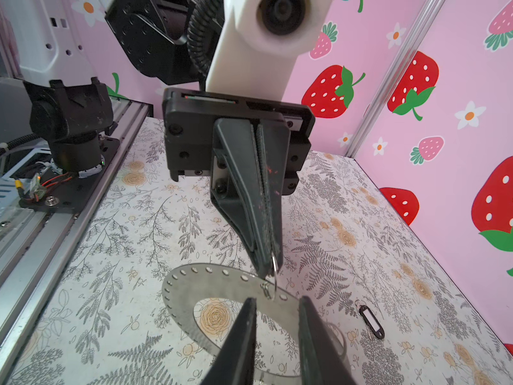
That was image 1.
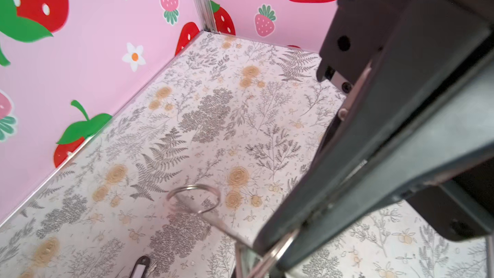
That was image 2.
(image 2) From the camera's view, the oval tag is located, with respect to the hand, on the left.
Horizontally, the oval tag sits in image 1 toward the right.
